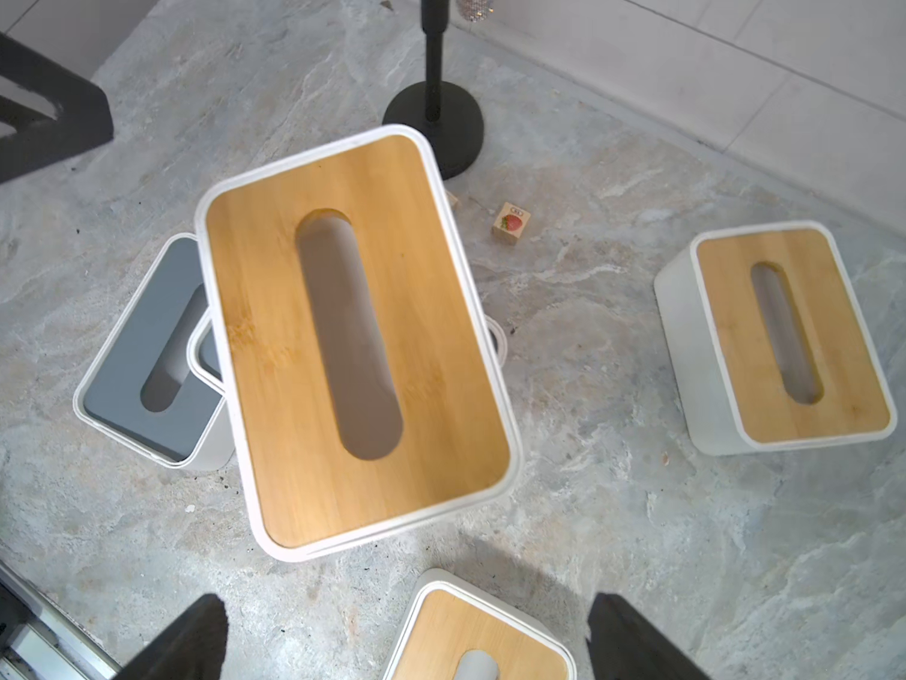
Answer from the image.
Operator: Does the TCP fall short of the small wooden cube seen at (512, 220) after 200 mm along its heading? Write 1 for yes and 0 for no.
Robot: 1
Operator: Am I, at my fingertips, closer than 800 mm to the bamboo-lidded tissue box seen at (780, 378)? Write 1 for yes and 0 for no.
Robot: 1
Operator: Which way and how far, horizontally and vertically, to line the fingers up with the small wooden cube seen at (512, 220) in mm?
Robot: Right by 107 mm and up by 39 mm.
